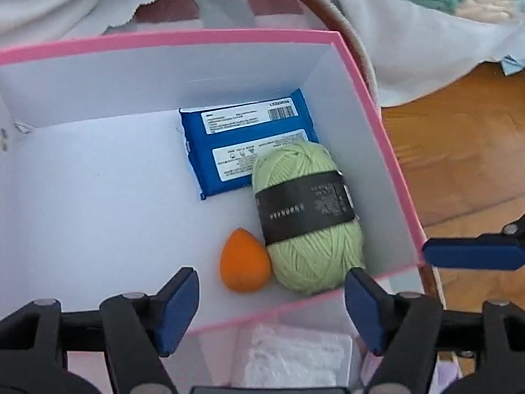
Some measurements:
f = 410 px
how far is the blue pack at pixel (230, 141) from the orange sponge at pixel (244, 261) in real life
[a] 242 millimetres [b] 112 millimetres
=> [b] 112 millimetres
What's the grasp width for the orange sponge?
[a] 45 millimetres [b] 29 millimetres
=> [a] 45 millimetres
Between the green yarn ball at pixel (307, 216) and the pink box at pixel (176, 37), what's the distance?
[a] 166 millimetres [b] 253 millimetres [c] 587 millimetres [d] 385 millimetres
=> [a] 166 millimetres
